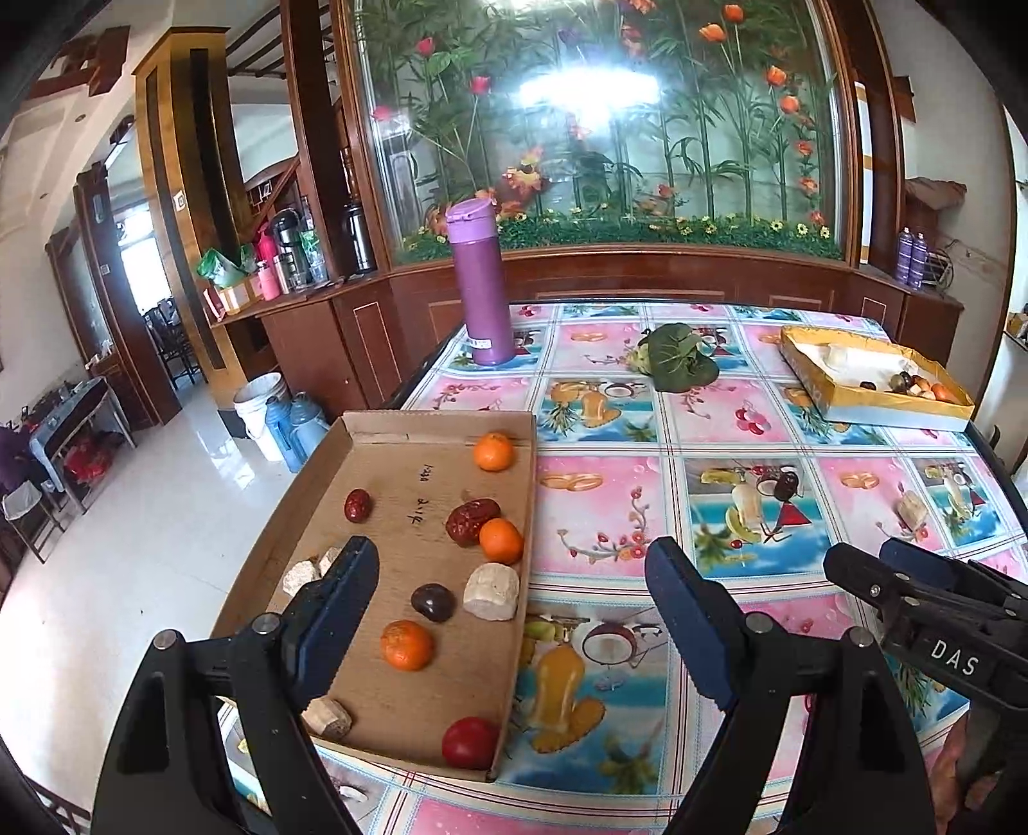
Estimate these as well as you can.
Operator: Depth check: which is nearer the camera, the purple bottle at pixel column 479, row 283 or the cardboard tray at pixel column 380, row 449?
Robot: cardboard tray
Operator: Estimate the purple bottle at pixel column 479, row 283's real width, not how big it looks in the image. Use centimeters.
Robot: 5.9
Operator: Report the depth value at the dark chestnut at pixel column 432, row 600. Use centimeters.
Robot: 23.0
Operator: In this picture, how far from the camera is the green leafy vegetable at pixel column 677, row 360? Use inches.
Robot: 16.6
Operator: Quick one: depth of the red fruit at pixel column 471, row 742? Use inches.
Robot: 6.0
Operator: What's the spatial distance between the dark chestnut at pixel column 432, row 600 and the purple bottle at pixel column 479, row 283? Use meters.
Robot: 0.383
